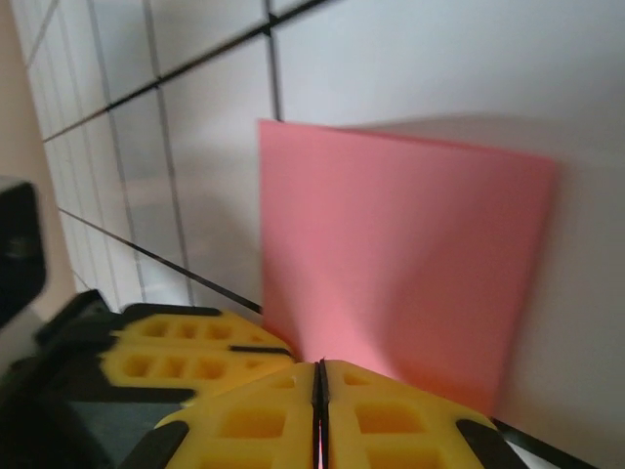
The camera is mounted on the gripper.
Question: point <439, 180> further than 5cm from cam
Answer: Yes

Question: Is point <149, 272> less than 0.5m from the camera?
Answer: Yes

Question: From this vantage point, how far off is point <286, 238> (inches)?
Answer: 5.2in

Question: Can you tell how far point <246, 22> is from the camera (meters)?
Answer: 0.125m

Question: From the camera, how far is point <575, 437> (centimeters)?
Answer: 7.2cm

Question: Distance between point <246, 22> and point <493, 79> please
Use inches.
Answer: 3.4in

